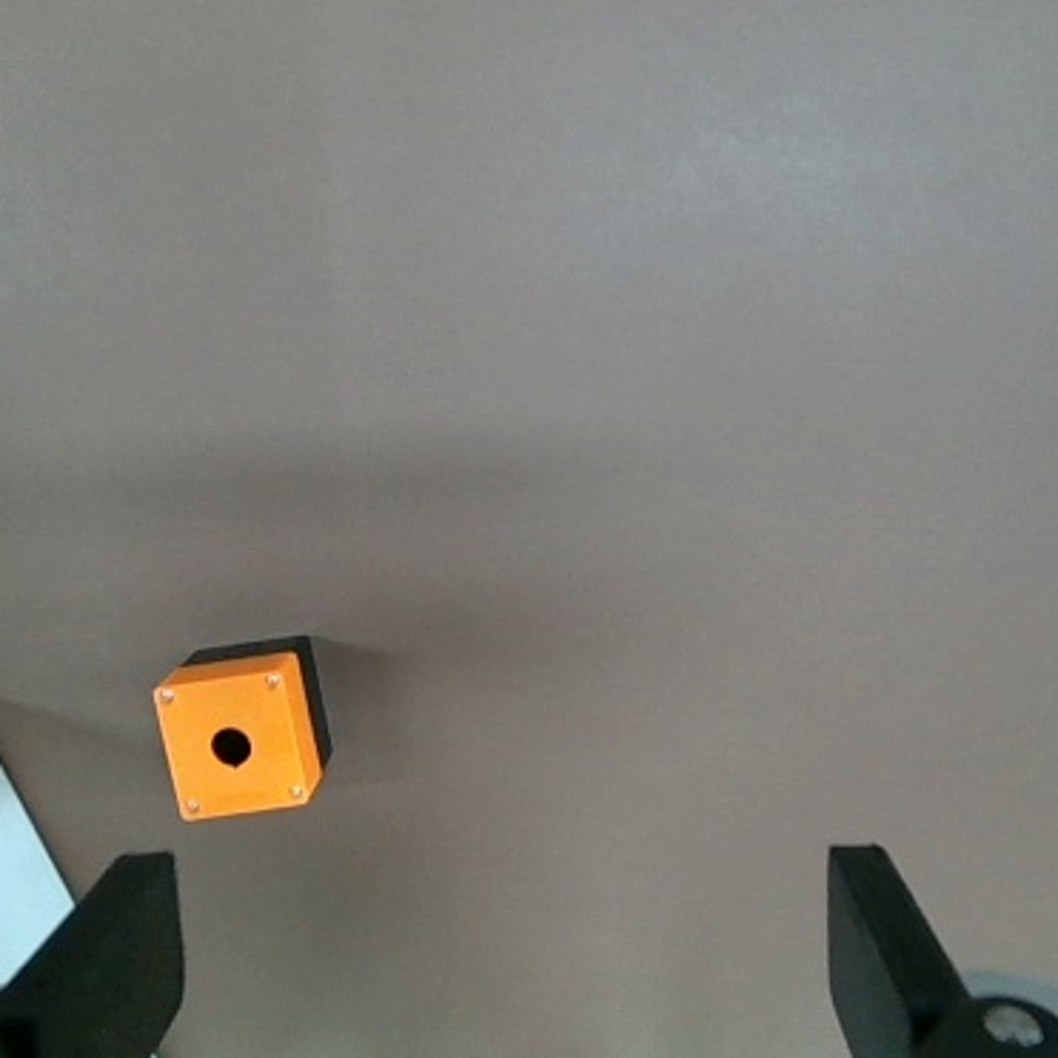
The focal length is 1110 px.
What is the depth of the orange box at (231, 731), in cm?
58.6
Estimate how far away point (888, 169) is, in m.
0.603
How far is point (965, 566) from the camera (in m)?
0.640
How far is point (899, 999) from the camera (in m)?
0.114
